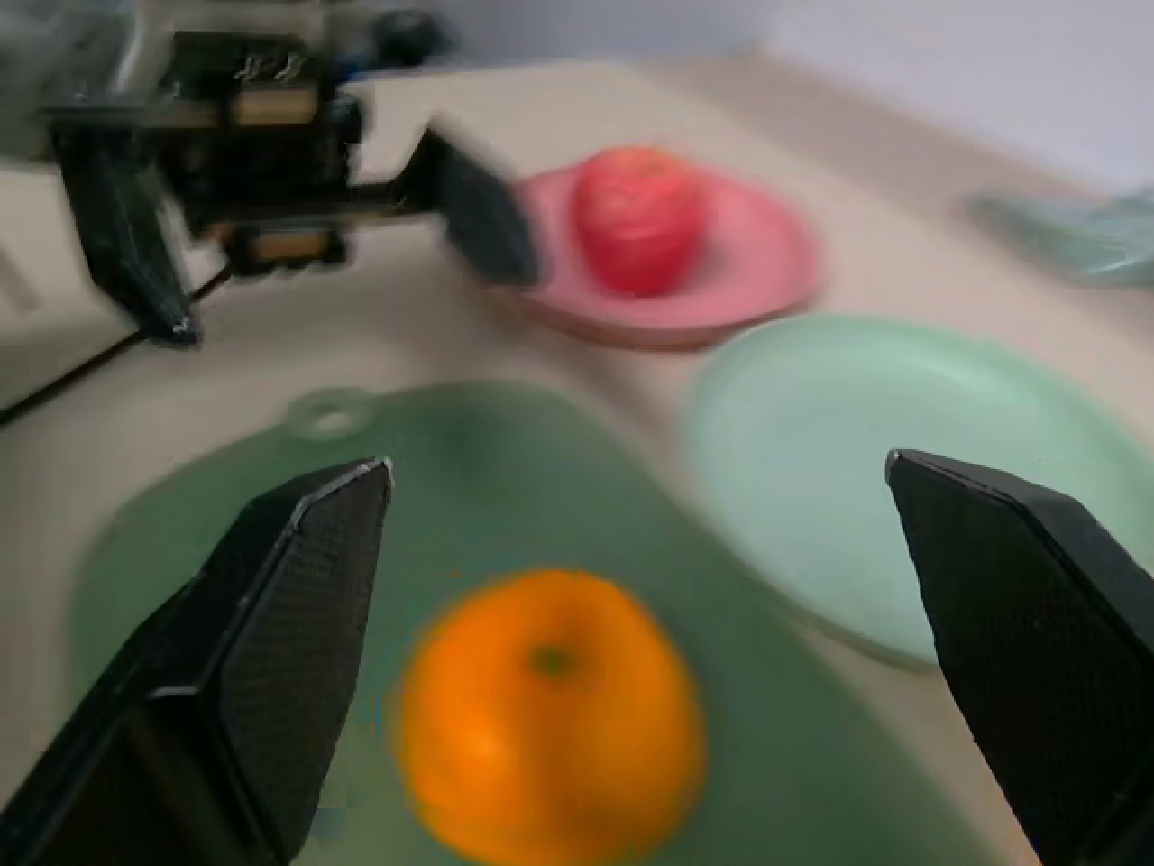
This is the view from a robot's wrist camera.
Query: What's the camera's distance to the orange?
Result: Roughly 16.0 cm
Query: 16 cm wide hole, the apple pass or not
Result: Yes
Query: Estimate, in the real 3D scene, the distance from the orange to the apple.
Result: Roughly 27.0 cm
